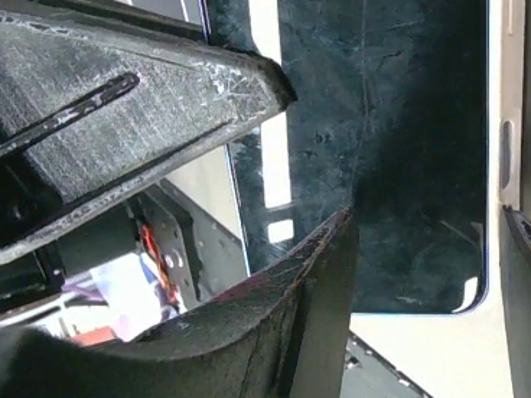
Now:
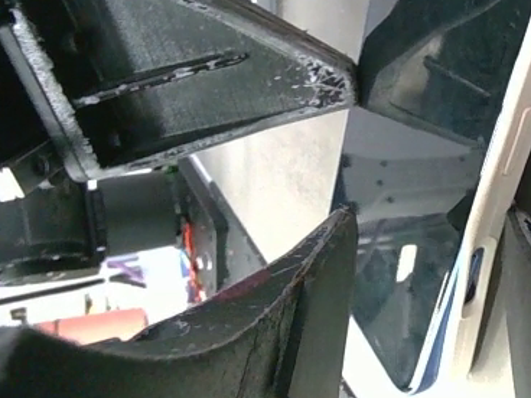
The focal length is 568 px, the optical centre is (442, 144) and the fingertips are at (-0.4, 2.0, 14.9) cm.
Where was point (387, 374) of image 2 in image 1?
[420, 314]
